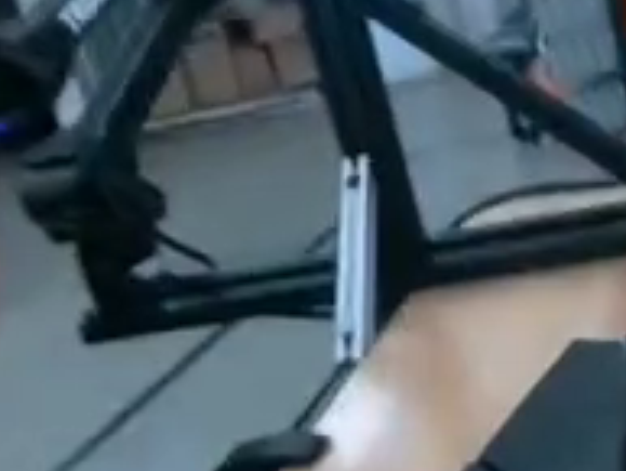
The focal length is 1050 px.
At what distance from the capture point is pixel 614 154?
69.4 centimetres

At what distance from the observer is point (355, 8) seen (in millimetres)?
719

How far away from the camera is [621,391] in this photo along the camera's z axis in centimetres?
8.7

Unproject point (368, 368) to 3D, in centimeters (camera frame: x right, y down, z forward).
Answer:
(3.8, 8.2, 66.5)

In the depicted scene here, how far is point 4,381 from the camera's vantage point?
3.690 m

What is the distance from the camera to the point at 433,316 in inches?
28.19

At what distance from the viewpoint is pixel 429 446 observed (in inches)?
21.28

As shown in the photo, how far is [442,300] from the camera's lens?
0.737 metres

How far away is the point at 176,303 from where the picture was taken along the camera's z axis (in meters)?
0.863

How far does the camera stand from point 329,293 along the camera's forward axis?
80.3 centimetres
